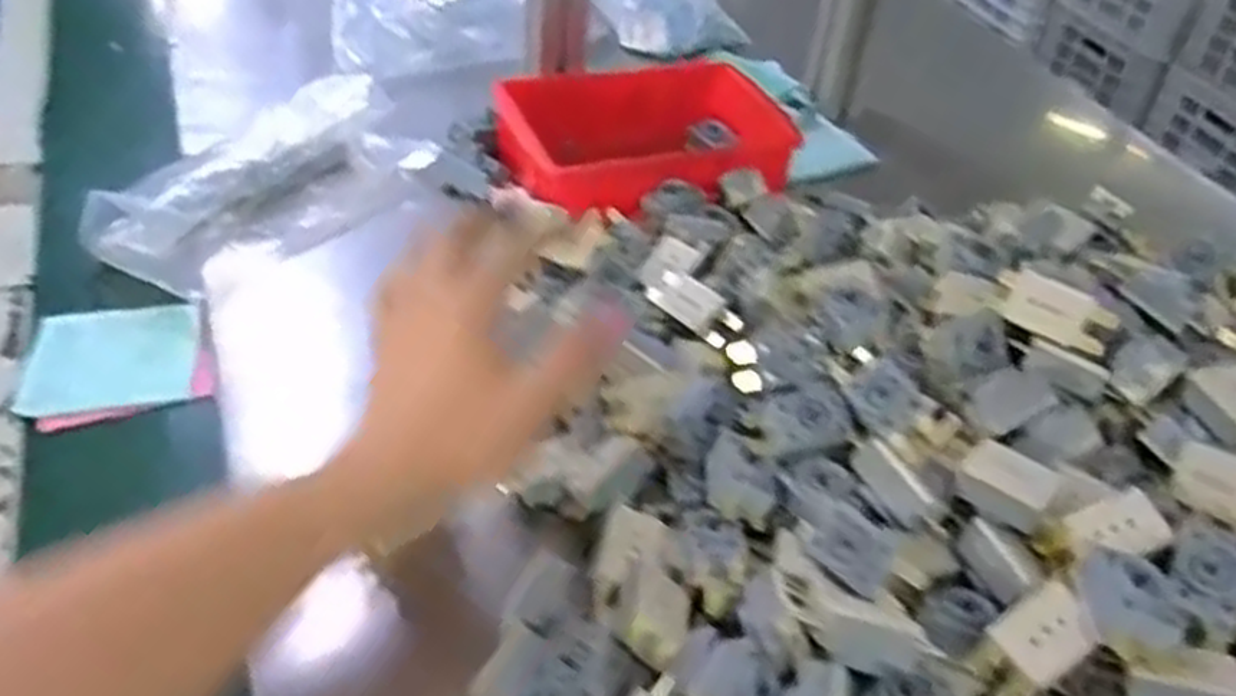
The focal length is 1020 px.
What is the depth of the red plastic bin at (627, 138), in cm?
75.1
